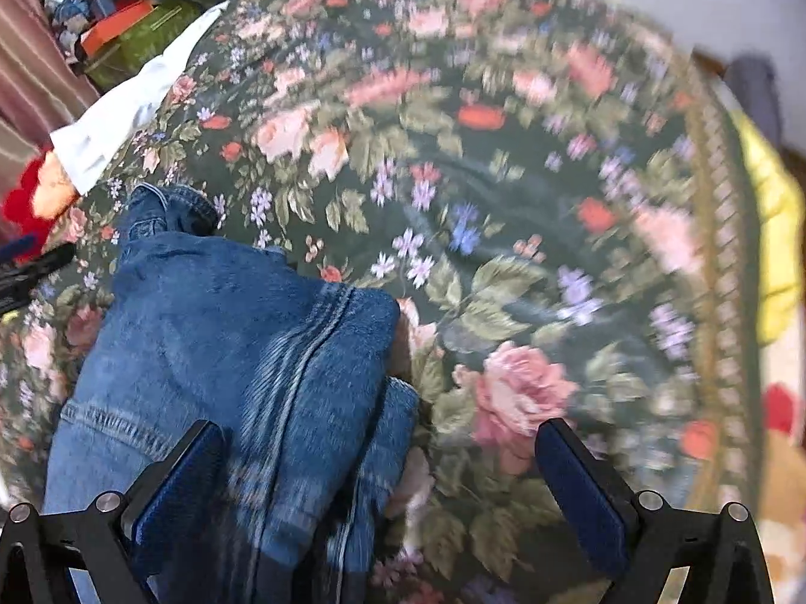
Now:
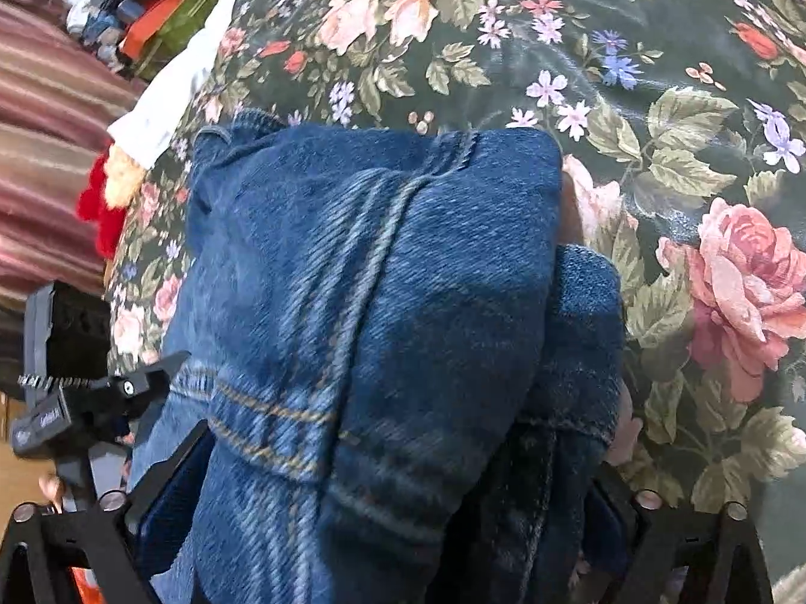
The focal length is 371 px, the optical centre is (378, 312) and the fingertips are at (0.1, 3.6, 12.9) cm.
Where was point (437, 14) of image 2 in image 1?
[348, 159]
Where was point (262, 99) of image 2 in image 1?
[195, 171]
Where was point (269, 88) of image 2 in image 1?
[204, 163]
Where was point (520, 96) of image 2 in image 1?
[387, 244]
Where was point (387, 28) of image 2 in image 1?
[309, 157]
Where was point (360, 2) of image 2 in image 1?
[295, 120]
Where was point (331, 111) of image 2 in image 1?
[250, 211]
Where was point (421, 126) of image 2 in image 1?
[313, 249]
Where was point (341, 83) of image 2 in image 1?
[262, 189]
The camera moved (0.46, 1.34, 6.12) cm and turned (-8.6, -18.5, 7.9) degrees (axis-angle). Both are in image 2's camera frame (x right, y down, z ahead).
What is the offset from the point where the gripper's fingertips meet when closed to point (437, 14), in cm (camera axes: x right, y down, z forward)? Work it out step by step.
Same point in image 1: (348, 159)
Lens distortion: too large to triangulate
Estimated depth ≈ 12.4 cm
Right of the camera ≈ 2.6 cm
Down from the camera ≈ -13.3 cm
From the fingertips = (right, down, depth) - fingertips = (2.6, -13.3, 12.4) - (0.1, 3.6, 12.9) = (2.5, -16.9, -0.5) cm
Between the fingers? no
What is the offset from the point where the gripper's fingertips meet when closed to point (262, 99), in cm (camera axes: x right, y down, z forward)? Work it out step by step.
Same point in image 1: (195, 171)
Lens distortion: too large to triangulate
Estimated depth ≈ 24.6 cm
Right of the camera ≈ -9.2 cm
Down from the camera ≈ -16.7 cm
From the fingertips = (right, down, depth) - fingertips = (-9.2, -16.7, 24.6) - (0.1, 3.6, 12.9) = (-9.3, -20.3, 11.7) cm
Between the fingers? no
